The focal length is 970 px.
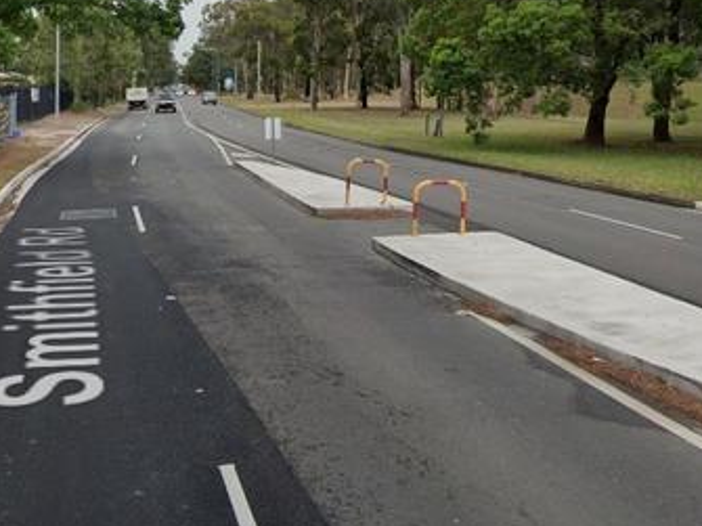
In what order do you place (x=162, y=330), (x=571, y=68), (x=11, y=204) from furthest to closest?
(x=571, y=68) > (x=11, y=204) > (x=162, y=330)

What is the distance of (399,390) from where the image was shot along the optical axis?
7004mm

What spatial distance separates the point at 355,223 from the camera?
15716mm

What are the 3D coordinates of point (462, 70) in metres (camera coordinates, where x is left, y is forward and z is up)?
(-4.08, 35.17, 7.08)

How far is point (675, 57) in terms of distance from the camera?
29505 millimetres

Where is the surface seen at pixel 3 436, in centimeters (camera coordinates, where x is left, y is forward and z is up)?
(209, 622, -104)

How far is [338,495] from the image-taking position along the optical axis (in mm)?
5241

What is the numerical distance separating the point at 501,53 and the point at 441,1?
5.69 meters

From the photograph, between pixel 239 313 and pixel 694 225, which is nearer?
pixel 239 313

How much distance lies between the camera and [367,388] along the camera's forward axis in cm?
707

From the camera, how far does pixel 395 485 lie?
537 centimetres

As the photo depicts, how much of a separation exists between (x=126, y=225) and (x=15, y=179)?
8256 mm

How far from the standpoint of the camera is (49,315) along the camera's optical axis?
9508 millimetres

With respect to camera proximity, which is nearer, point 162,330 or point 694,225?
point 162,330

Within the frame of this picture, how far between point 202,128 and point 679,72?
86.7ft

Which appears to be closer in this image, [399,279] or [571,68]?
[399,279]

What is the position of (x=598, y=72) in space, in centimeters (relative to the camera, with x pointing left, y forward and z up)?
(-857, 3279, 660)

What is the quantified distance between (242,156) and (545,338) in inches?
910

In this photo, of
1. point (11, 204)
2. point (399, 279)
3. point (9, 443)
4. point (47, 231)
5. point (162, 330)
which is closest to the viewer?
point (9, 443)

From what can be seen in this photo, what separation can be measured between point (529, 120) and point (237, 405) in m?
55.4

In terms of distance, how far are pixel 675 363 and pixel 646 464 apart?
1.82 m

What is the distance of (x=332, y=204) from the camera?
56.0ft

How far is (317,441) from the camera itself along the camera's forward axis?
19.9ft
